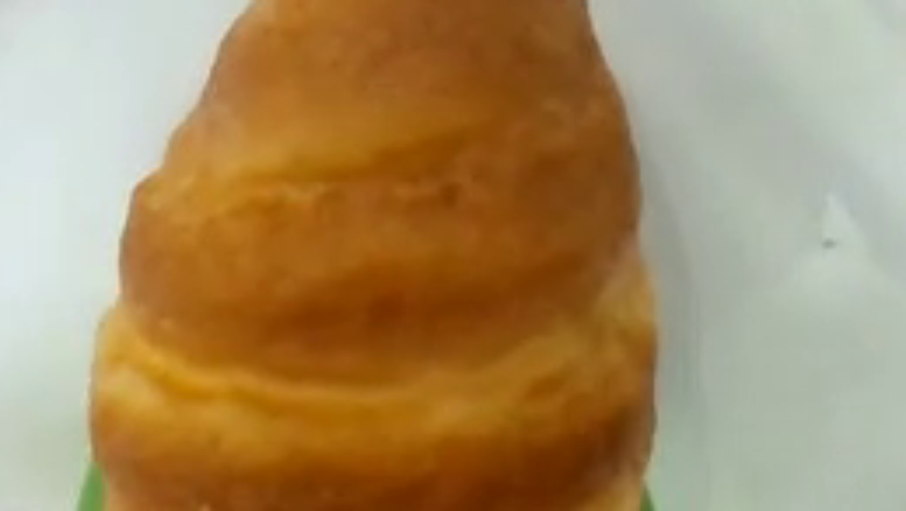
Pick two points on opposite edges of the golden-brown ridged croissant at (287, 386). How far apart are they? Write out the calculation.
True span ≈ 5.2 cm
Opposite edges: (91, 365), (647, 427)
Apparent span = √((647 - 91)² + (427 - 365)²) = 559 px
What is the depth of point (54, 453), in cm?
15.5
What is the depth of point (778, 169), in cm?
13.0
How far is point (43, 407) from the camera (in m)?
0.152
